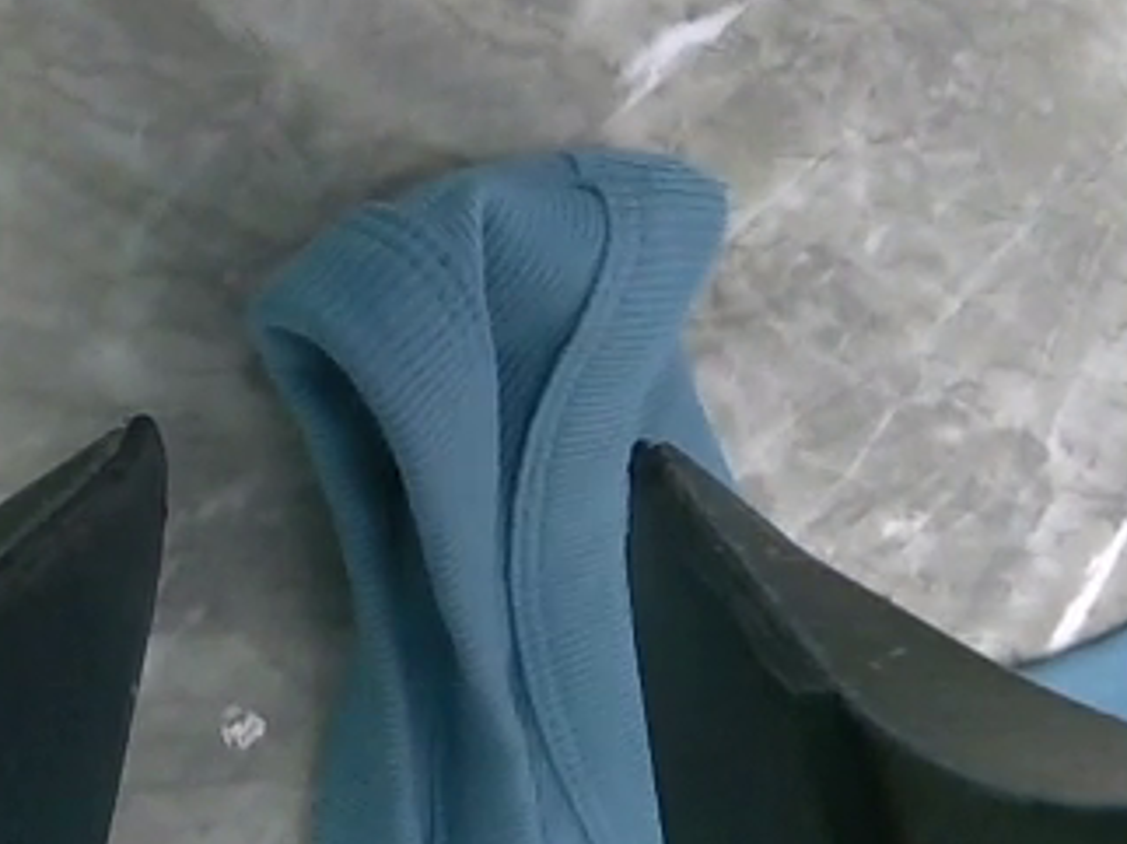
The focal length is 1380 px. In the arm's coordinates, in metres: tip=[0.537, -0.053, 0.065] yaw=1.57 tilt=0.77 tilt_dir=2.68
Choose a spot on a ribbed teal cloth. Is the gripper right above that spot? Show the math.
Ribbed teal cloth: at (470, 348)
Where the gripper would land: (286, 378)
Gap right in the picture ≈ 0.023 m
Gap up in the picture ≈ 0.004 m
Picture right, in the arm's axes = (cos(yaw), sin(yaw)) = (cos(1.57), sin(1.57)) = (0.001, 1.000)
Picture up, in the arm's axes = (-sin(yaw), cos(yaw)) = (-1.000, 0.001)
Move = gap right × picture right + gap up × picture up = 0.023 × (0.001, 1.000) + 0.004 × (-1.000, 0.001) = (-0.004, 0.023) m
New position = tip + move = (0.537, -0.053) + (-0.004, 0.023) = (0.533, -0.030) m
Distance to move = √((-0.004)² + 0.023²) = 0.023 m
Lined up (within 0.02 m)? 0.023 ≥ 0.02, so no
